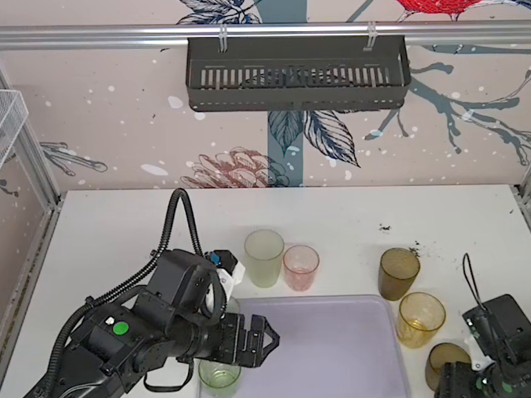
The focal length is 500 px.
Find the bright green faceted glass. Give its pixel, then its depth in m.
(222, 379), 0.914 m
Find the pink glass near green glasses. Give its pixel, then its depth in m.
(300, 262), 1.056 m
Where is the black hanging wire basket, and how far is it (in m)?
(224, 74), 0.952 m
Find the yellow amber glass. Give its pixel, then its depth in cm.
(421, 315), 98.1 cm
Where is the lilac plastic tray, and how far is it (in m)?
(330, 362), 0.943 m
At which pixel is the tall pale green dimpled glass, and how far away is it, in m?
(263, 248), 0.986 m
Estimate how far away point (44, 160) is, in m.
1.195
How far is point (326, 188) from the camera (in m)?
1.256
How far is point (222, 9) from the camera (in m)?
0.937
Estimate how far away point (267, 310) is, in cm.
100.3
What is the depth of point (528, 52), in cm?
99.7
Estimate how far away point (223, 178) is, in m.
1.242
